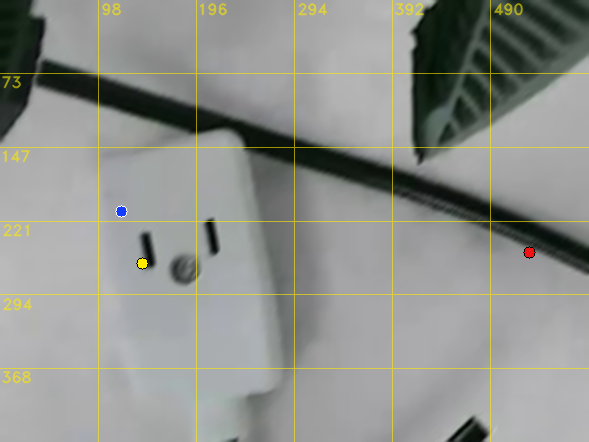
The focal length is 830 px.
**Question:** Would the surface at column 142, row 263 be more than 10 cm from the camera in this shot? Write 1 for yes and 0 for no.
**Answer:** 1

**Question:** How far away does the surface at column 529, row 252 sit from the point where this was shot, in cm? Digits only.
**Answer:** 15.1

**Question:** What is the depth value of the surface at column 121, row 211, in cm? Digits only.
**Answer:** 15.4

